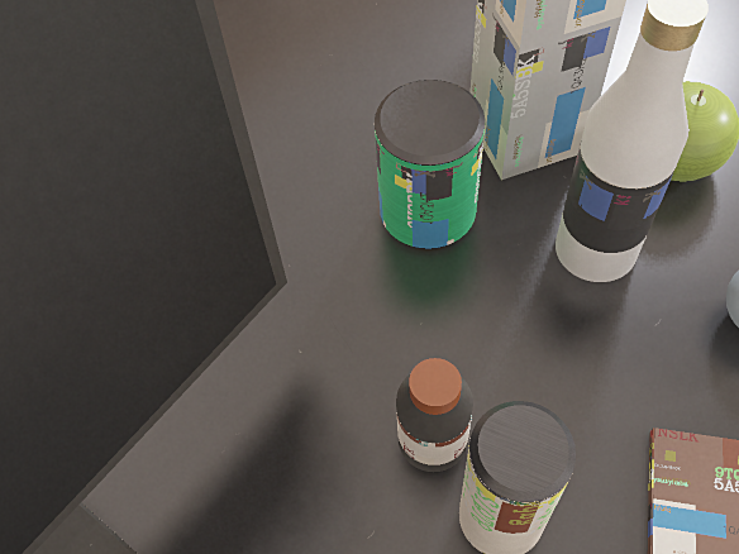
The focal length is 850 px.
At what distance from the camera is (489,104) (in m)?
0.648

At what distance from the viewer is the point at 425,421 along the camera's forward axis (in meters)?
0.500

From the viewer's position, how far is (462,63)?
2.438ft

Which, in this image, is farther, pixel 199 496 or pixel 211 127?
pixel 199 496

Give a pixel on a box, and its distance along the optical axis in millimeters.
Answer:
[547, 27], 549 millimeters

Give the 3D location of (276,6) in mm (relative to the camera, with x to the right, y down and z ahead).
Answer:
(-86, -249, 791)

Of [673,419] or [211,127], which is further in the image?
[673,419]

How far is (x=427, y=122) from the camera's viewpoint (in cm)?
57.0

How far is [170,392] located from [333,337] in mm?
151

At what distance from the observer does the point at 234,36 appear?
0.775m

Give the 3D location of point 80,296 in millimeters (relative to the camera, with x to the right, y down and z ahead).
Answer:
(-130, 9, 380)

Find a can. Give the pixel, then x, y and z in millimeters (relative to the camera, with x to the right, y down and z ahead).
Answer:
[429,162], at (39, -74, 556)

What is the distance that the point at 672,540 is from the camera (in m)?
0.523

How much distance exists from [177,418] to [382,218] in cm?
21.1

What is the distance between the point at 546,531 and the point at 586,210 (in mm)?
209

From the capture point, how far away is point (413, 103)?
1.898 ft

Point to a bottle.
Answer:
[434, 415]

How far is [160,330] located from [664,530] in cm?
32.8

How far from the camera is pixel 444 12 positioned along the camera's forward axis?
77.6 cm
